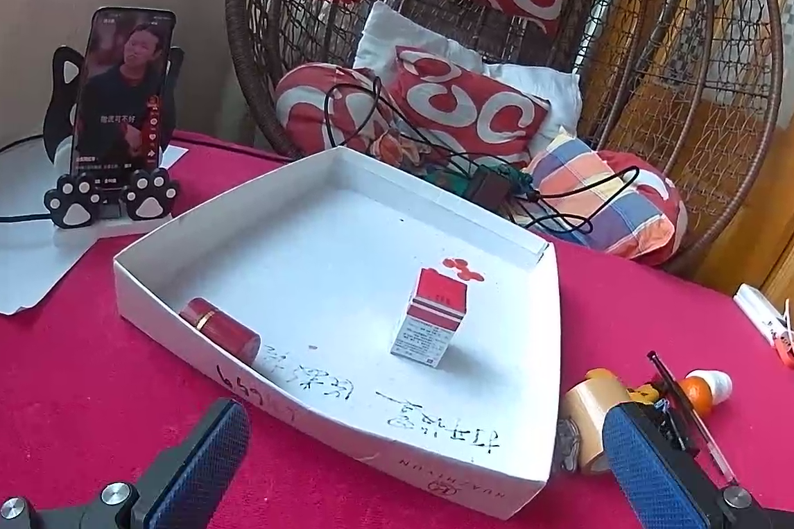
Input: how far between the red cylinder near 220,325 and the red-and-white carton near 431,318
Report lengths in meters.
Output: 0.119 m
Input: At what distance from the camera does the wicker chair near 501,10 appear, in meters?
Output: 0.877 m
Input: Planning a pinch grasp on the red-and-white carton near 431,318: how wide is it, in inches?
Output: 1.3 in
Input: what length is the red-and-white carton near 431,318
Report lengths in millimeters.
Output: 57 mm
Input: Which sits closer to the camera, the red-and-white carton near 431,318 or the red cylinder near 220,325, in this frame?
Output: The red cylinder
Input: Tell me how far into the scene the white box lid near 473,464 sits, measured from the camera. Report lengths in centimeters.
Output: 17.1 cm
